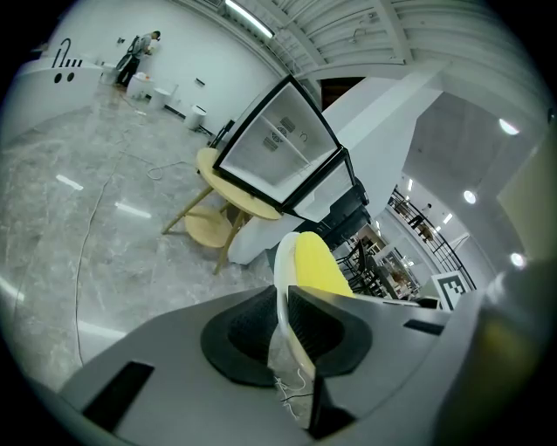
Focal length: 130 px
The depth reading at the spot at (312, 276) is 124 millimetres.
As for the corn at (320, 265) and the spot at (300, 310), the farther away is the corn at (320, 265).
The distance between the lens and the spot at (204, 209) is 947 millimetres.
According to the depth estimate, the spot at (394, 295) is 1226 millimetres from the camera.
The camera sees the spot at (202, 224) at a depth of 847 millimetres.
